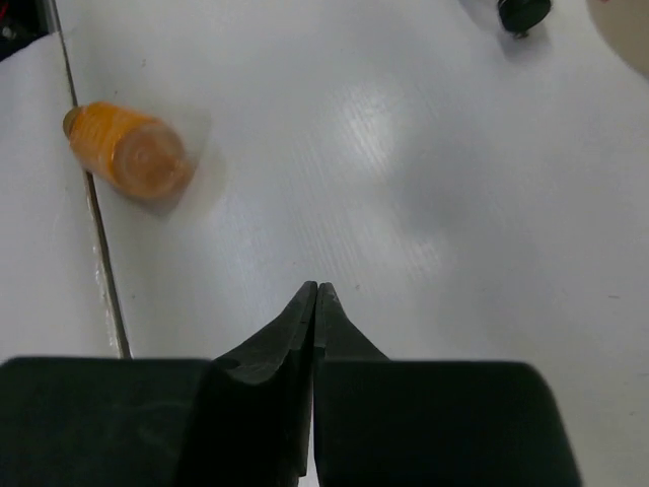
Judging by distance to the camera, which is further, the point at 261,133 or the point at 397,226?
the point at 261,133

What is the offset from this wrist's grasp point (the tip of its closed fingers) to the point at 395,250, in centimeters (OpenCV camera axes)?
(5.0, -1.2, 13.4)

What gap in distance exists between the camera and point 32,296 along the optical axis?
35.9 cm

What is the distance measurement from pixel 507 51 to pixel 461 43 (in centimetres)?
3.4

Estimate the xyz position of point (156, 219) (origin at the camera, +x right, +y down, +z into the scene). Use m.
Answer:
(-0.153, -0.018, 0.342)

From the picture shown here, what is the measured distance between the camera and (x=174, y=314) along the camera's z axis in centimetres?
31.9

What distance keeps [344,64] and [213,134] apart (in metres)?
0.126

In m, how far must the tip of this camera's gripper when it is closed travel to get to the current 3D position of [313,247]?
0.151

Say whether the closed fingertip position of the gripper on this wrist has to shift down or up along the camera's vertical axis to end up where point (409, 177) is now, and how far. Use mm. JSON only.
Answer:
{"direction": "up", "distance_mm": 66}

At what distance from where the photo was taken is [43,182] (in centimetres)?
38.5

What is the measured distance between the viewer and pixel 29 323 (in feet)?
1.160

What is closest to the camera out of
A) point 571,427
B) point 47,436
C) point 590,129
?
point 47,436

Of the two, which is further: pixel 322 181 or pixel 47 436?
pixel 322 181

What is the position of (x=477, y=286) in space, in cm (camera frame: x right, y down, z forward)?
(9.5, 3.1, 26.4)

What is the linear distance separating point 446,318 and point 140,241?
10.21 inches

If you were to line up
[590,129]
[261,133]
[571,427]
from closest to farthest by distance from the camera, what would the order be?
[571,427] < [590,129] < [261,133]

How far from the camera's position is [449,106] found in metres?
0.294

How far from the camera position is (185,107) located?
36.0 centimetres

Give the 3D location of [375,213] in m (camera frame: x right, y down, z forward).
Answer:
(0.031, -0.020, 0.292)

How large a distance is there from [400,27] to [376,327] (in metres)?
0.236

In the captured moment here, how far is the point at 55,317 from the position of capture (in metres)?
0.347

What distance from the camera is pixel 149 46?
1.271 ft

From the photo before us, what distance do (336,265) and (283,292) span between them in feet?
0.148

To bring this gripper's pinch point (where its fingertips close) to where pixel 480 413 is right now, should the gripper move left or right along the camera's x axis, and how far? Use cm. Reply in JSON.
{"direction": "right", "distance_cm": 1.7}

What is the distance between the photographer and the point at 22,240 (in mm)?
376

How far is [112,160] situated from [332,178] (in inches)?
6.44

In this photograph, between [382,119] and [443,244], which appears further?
[382,119]
